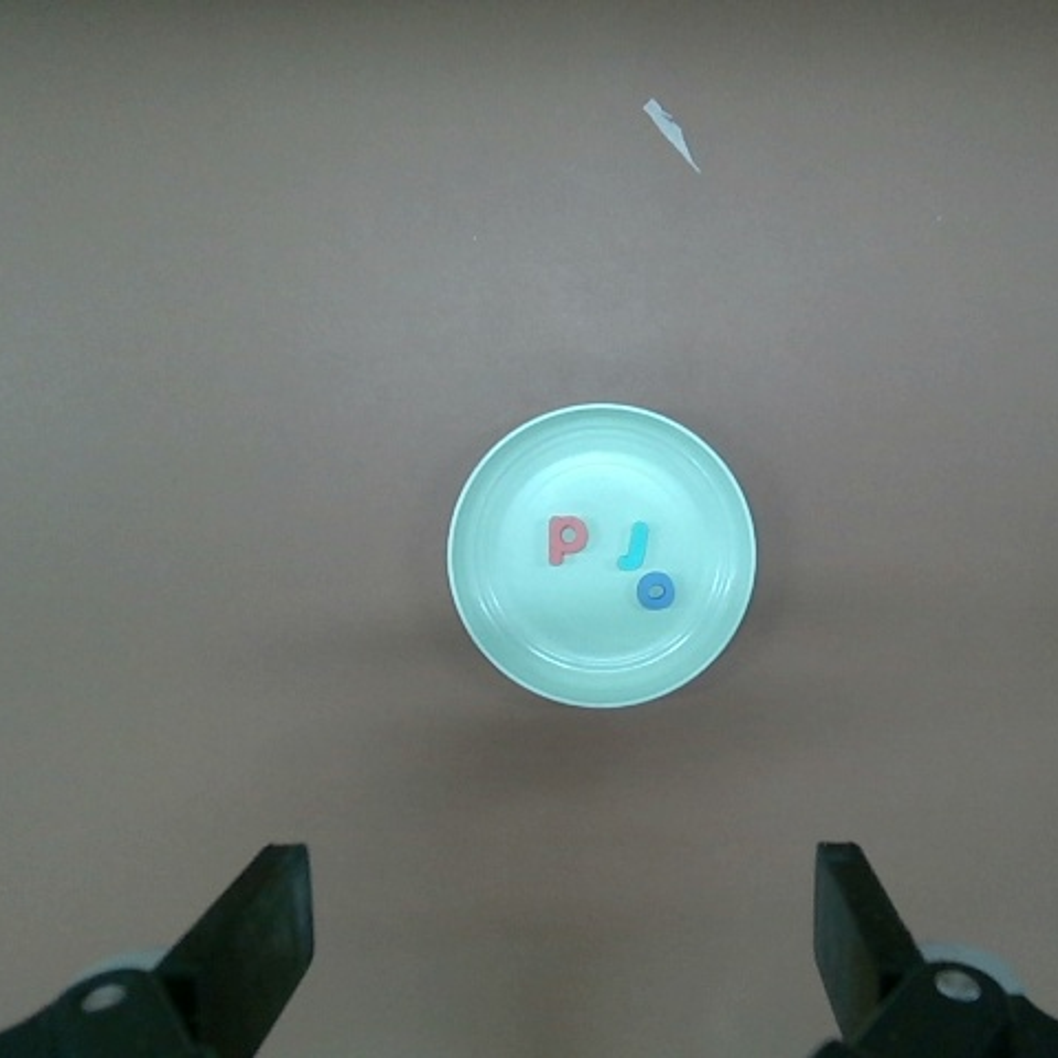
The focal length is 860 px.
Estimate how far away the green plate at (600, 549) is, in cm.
55.4
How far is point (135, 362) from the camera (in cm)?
54.8
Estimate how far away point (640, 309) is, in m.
0.556
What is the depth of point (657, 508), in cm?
56.3
